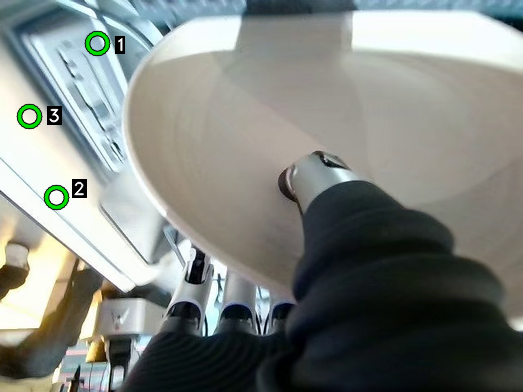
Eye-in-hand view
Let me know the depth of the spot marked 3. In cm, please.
17.4
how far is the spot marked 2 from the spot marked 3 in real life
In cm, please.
7.0
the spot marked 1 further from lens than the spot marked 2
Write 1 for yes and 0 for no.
0
